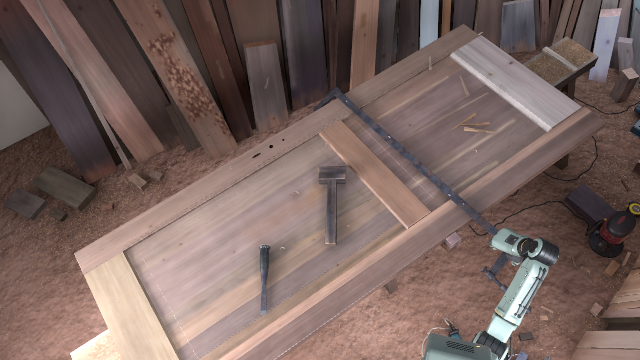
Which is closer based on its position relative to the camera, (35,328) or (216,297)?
(216,297)

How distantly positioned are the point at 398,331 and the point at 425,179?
0.800 metres

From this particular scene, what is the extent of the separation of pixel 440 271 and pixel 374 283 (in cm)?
84.8

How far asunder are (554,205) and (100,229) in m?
2.456

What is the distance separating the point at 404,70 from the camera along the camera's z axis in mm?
2446

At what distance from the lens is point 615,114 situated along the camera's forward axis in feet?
9.999

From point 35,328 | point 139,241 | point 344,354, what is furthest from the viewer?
point 35,328

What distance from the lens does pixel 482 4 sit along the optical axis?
10.659 feet

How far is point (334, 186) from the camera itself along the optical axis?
82.69 inches

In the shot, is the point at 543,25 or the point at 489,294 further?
the point at 543,25

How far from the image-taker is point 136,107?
2.957 m

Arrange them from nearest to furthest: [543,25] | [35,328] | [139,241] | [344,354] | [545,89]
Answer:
1. [139,241]
2. [545,89]
3. [344,354]
4. [35,328]
5. [543,25]

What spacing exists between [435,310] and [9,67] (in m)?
2.333

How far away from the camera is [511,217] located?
2.750 meters

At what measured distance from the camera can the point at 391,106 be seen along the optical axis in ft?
7.693

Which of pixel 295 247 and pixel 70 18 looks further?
pixel 70 18

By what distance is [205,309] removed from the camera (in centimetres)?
190.3

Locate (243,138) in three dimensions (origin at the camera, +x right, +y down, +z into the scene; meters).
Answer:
(-0.463, -0.251, 3.216)

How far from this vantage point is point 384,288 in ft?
8.547

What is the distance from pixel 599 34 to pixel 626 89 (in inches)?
13.95

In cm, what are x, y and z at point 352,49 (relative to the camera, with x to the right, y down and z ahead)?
(19.2, -77.2, 314.4)

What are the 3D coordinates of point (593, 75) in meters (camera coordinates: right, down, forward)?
(1.640, -0.627, 3.189)

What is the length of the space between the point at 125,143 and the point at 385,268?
1.859 meters
